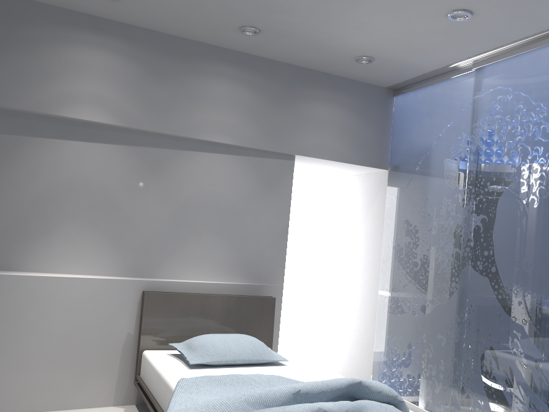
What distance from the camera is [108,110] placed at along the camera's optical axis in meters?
3.95

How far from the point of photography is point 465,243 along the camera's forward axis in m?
3.99

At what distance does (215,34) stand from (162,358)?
7.70ft

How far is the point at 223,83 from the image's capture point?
4336 mm

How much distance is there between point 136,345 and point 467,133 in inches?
114

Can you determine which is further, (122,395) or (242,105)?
(242,105)

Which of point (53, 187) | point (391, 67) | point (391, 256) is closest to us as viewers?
point (53, 187)

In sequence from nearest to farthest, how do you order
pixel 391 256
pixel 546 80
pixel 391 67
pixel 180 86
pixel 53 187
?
pixel 546 80
pixel 53 187
pixel 180 86
pixel 391 67
pixel 391 256

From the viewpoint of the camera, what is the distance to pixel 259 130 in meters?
4.47

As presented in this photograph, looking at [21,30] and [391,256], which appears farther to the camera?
[391,256]

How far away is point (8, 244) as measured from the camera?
3.75 m

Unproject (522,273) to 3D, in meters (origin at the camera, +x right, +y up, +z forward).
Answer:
(1.59, -0.43, 3.50)

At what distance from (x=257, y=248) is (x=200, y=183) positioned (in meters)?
0.71

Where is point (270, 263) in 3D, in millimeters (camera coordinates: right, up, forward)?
(-36, -476, 4534)

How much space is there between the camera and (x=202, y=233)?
14.1ft

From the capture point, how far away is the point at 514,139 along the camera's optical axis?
3.68 meters

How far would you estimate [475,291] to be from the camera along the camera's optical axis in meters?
3.84

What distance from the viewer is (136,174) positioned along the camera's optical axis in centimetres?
410

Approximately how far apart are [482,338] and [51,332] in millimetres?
2917

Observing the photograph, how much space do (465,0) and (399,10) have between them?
1.28 ft

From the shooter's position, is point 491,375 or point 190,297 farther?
point 190,297

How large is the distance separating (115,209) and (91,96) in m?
0.82

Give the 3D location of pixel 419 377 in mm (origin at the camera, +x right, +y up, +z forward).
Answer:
(1147, -1357, 4313)
